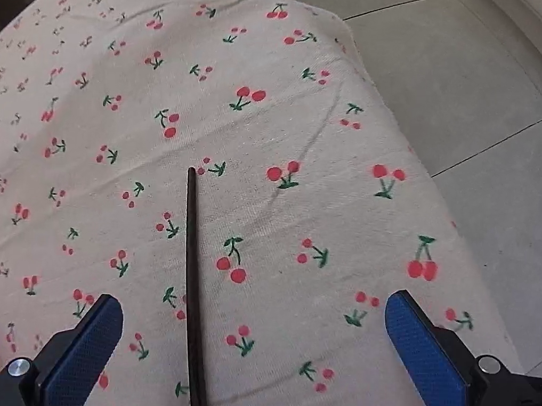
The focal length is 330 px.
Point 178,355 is 0.0 cm above the tabletop.
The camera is 12.6 cm above the tabletop.
